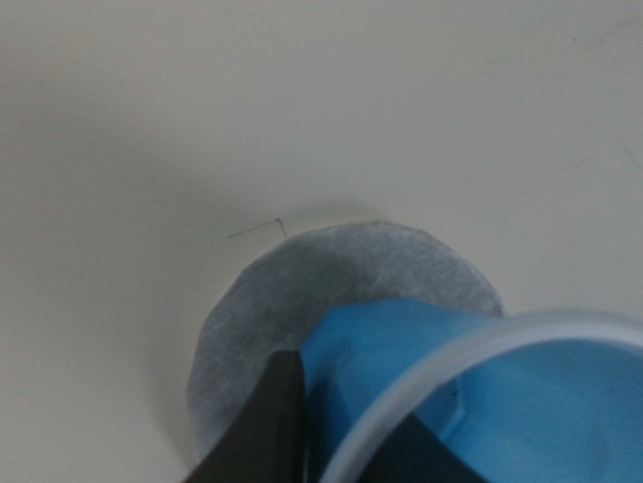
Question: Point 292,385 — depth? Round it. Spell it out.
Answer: Ten centimetres.

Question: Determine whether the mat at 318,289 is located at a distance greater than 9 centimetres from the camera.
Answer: Yes.

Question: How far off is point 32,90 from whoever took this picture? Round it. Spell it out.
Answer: Sixteen centimetres.

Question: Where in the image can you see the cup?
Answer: 411,352

